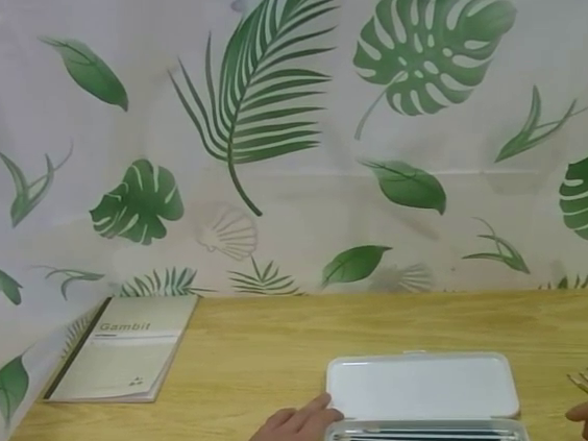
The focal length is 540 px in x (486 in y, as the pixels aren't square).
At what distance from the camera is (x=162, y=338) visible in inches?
28.55

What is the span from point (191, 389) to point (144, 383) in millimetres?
60

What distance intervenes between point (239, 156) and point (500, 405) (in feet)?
1.348

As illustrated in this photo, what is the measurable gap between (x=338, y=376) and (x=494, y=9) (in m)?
0.432

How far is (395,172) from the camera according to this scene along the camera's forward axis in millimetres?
614

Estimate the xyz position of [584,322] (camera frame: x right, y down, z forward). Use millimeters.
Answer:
(362, 140, 648)

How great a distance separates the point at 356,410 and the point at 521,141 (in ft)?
1.183

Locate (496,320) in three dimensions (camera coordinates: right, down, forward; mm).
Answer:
(262, 142, 676)

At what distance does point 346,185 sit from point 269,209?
10.4cm

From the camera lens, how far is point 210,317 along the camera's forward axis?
0.754 meters

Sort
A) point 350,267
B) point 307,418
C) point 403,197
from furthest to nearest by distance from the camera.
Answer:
point 350,267, point 403,197, point 307,418

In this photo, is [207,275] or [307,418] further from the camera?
[207,275]

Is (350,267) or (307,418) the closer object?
(307,418)

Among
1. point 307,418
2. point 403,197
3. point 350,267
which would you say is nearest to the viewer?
point 307,418

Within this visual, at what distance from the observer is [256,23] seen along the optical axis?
54.1cm

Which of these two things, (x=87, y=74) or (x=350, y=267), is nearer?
(x=87, y=74)

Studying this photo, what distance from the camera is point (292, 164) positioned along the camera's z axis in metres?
0.633

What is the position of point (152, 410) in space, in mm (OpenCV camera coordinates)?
(-165, 247, 614)

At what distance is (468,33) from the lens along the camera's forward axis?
521 millimetres

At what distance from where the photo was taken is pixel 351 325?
0.700 metres

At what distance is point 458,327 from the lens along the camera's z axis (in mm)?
672

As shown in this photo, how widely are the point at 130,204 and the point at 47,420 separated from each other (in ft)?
1.007

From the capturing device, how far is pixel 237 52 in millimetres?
568
